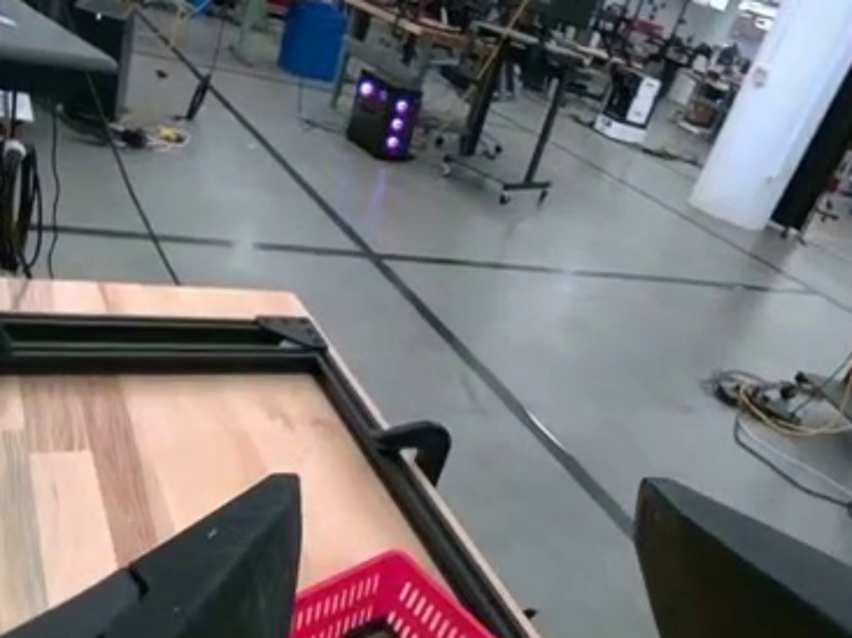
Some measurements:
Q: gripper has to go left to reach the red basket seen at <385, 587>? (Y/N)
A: Y.
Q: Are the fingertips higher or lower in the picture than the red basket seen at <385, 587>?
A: Higher.
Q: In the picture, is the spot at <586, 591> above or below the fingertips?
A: Below.
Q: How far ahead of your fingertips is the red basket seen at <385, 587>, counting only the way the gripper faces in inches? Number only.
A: 12.6
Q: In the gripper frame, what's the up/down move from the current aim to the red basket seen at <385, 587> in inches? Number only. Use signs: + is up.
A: -9.7
